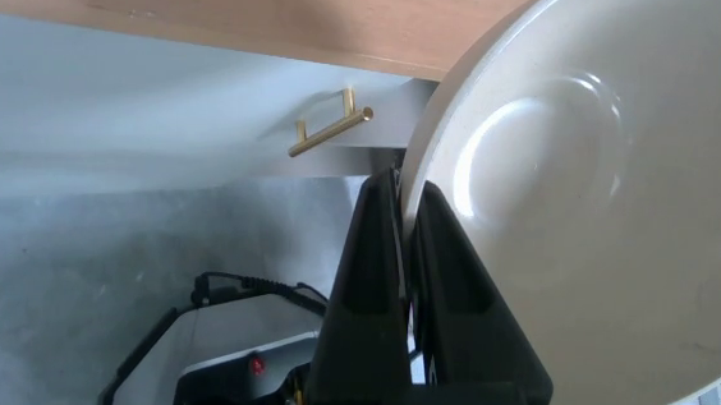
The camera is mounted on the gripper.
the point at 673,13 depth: 12.3 centimeters
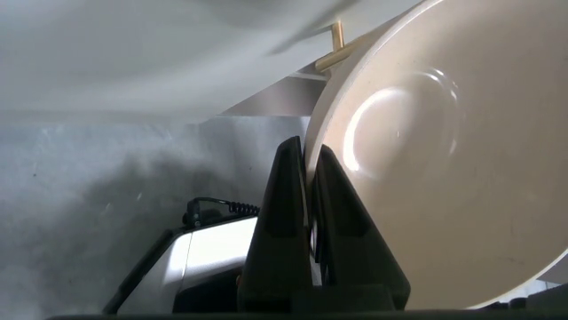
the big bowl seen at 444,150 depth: 15.8 centimeters
